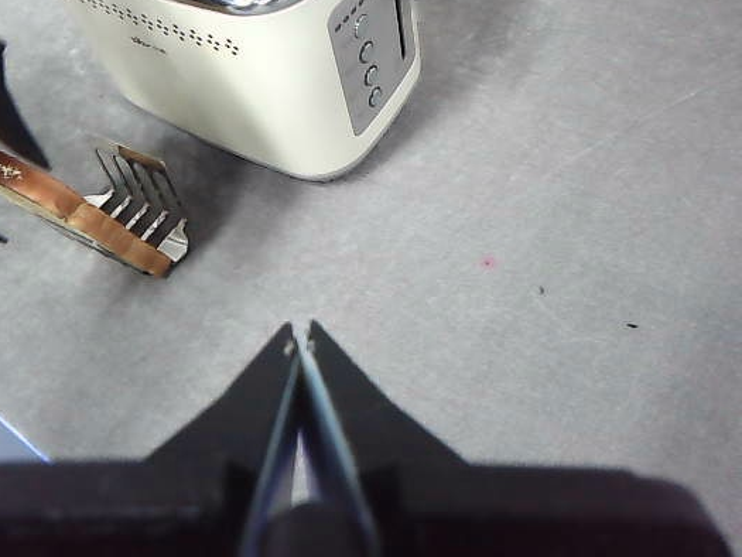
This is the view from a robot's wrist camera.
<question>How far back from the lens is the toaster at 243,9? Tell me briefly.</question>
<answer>Depth: 33.2 centimetres.</answer>
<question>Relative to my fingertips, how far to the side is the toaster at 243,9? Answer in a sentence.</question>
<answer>It's 3.0 centimetres to the left.</answer>
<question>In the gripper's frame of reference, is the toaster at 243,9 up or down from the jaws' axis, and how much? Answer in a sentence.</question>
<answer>The toaster at 243,9 is 5.2 centimetres up.</answer>
